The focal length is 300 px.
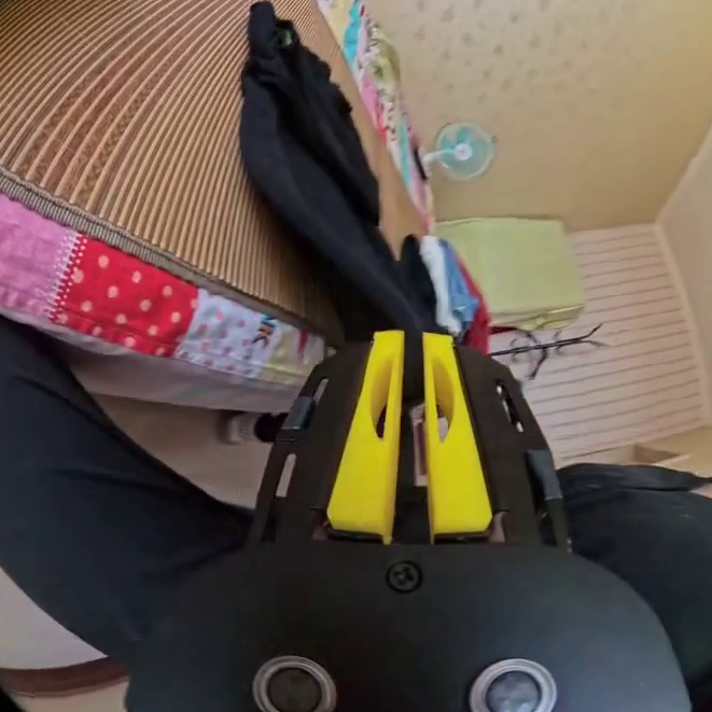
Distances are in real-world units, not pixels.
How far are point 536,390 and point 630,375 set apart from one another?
1.011 meters

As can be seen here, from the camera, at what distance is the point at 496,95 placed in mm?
1279

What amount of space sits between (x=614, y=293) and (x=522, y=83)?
2210mm

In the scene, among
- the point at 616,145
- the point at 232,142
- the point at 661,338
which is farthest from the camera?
the point at 661,338

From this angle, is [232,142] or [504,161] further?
[504,161]

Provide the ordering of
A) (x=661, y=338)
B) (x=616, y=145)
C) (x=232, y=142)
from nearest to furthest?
(x=232, y=142) → (x=616, y=145) → (x=661, y=338)

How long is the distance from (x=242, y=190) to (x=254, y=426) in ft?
2.632

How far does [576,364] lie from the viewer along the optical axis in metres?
2.337

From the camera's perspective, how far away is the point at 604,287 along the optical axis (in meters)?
2.288

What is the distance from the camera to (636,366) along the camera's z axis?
2096 mm

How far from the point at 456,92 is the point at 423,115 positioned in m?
0.255

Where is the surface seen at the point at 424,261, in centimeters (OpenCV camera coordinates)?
(22.0, -31.1, 94.7)

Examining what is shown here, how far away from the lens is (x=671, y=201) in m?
1.655

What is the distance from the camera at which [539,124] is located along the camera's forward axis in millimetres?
1413

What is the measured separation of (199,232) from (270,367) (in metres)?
0.173

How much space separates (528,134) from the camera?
150.5cm

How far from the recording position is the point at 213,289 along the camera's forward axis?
0.882ft

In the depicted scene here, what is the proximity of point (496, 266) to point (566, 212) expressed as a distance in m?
0.976

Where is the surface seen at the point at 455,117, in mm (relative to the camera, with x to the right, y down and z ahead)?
(555, -1504, 1479)

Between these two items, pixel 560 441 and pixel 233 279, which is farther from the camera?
pixel 560 441

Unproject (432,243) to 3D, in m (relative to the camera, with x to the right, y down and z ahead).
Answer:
(0.250, -0.380, 0.960)

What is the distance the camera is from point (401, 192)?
1088mm

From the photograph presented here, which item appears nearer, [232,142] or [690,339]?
[232,142]
